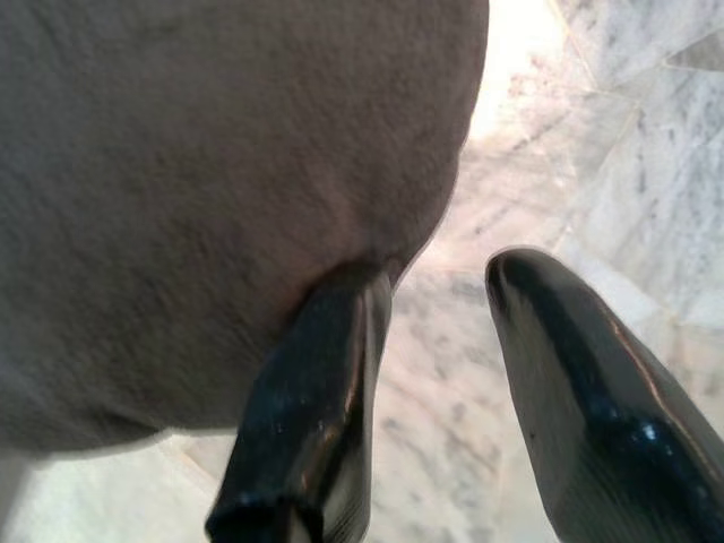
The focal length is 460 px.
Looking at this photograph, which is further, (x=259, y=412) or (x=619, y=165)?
(x=619, y=165)

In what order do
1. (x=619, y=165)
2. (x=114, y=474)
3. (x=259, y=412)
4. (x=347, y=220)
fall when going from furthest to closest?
(x=619, y=165)
(x=114, y=474)
(x=347, y=220)
(x=259, y=412)

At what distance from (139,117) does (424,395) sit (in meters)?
0.659

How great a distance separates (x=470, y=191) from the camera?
0.673m

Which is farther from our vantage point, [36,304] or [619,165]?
[619,165]

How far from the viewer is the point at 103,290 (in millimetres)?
67

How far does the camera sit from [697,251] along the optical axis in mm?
812

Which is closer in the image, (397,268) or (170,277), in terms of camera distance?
(170,277)

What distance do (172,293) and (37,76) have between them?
3.4 centimetres

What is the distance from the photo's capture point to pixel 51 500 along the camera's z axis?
1.812ft

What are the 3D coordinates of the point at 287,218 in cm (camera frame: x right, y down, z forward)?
(-1.3, -0.7, 7.7)

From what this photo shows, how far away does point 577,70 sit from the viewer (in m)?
0.711

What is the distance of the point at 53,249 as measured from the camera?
6.4 centimetres

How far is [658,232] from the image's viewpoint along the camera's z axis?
0.784 metres

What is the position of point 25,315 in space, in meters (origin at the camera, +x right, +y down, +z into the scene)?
(-0.049, 0.008, 0.066)

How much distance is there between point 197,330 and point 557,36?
0.788 m

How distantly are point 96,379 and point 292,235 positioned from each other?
0.039 m

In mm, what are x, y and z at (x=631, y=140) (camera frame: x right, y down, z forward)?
(447, -201, 752)

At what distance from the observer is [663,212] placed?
78.3cm

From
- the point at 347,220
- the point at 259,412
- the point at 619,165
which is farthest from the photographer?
the point at 619,165

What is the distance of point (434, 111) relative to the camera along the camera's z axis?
0.089 meters

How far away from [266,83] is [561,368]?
0.195ft
